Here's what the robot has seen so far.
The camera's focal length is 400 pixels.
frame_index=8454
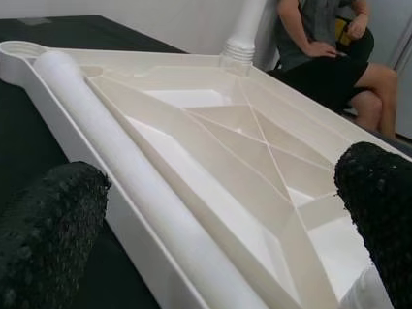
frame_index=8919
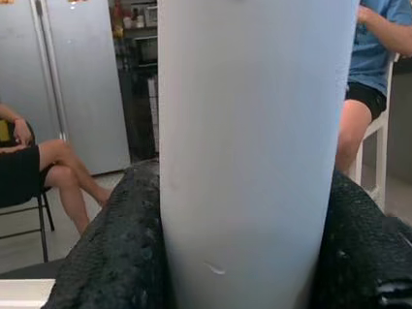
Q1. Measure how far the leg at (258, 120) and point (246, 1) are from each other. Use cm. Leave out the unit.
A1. 1.7

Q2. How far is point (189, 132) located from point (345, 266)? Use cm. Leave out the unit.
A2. 3.2

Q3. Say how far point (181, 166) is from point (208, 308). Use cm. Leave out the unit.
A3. 2.6

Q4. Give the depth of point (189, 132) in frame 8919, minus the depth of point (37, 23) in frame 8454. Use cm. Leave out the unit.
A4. -62.1

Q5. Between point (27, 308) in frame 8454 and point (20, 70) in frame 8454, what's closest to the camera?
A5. point (27, 308) in frame 8454

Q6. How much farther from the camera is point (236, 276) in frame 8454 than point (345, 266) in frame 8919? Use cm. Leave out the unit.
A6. 16.8

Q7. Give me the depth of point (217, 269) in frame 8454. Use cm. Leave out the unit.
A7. 23.0

